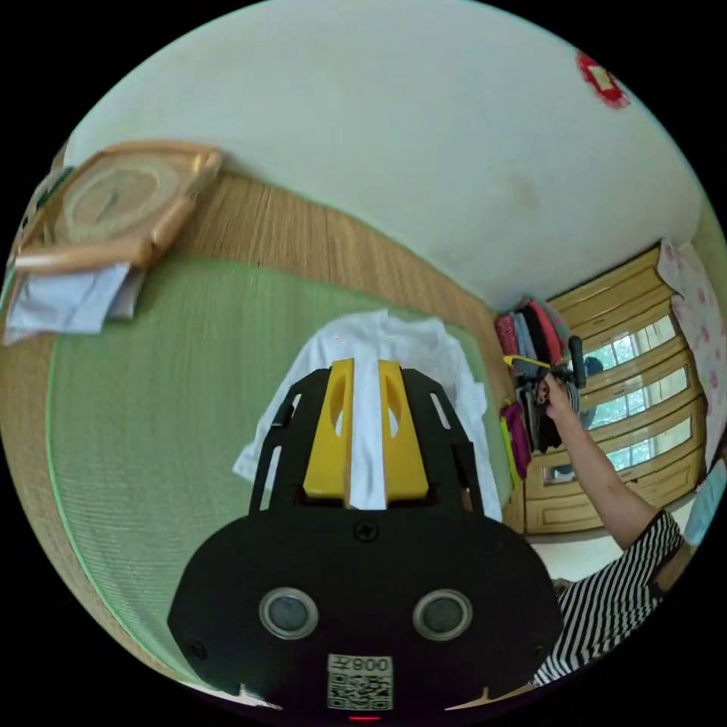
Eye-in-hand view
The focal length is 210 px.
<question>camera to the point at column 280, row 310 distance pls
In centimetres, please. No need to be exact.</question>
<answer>29 centimetres</answer>
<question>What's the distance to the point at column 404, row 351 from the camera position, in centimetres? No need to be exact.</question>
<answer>44 centimetres</answer>
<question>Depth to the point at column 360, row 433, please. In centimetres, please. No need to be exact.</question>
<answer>32 centimetres</answer>
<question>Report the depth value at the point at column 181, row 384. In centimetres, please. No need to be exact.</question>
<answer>18 centimetres</answer>
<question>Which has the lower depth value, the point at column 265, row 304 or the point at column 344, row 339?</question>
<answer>the point at column 265, row 304</answer>
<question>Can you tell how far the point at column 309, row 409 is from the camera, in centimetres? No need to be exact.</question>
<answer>9 centimetres</answer>
